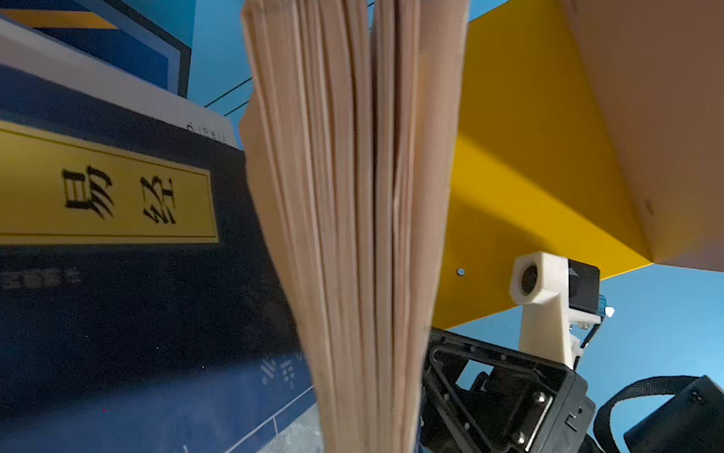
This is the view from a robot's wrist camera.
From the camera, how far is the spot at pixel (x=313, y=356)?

2.9 inches

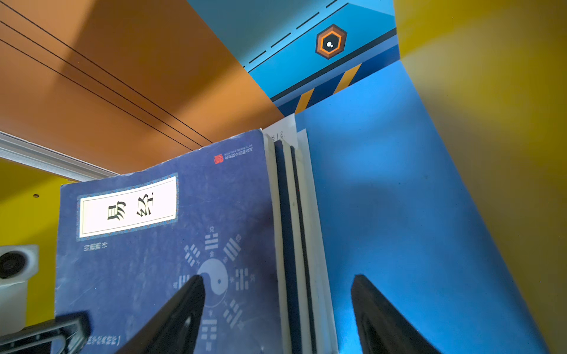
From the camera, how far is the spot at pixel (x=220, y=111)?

16.4 inches

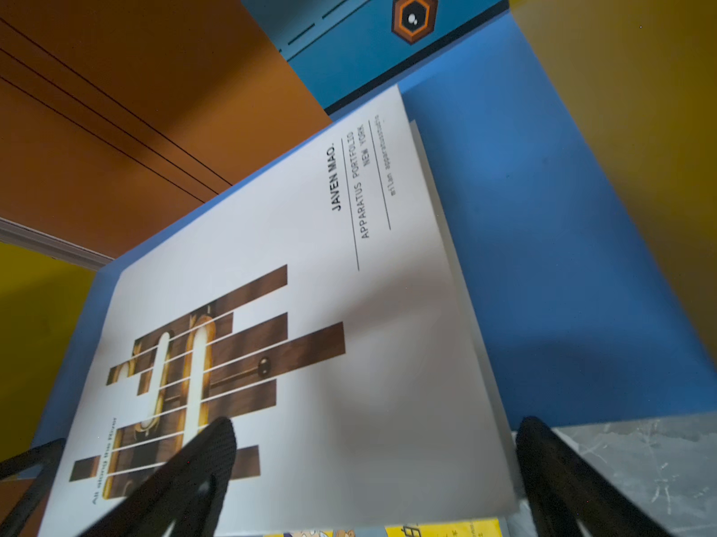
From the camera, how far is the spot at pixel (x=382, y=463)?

3.8 inches

